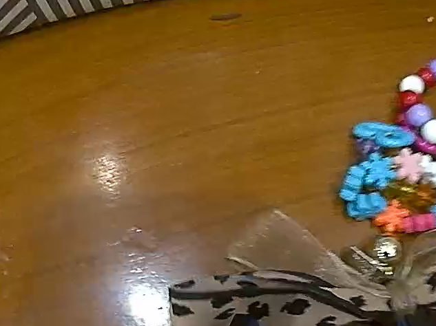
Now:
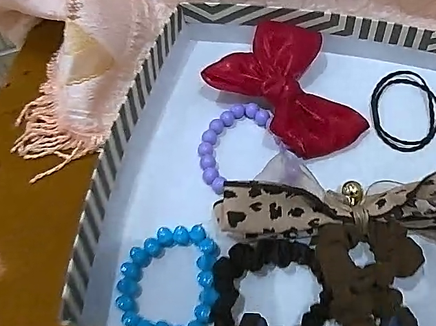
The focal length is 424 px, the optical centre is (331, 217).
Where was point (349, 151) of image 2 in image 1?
out of view
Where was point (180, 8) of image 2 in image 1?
out of view
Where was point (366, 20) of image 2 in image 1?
out of view
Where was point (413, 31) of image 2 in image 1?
out of view
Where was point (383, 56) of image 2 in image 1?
out of view
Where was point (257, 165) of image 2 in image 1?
out of view
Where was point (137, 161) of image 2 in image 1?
out of view
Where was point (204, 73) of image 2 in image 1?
out of view
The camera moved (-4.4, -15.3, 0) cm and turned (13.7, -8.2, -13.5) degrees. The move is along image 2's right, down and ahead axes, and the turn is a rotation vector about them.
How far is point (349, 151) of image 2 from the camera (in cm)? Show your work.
In image 1: out of view, so can't triangulate
Estimated depth: about 26.0 cm
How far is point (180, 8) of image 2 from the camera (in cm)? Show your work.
In image 1: out of view, so can't triangulate
Estimated depth: about 25.7 cm
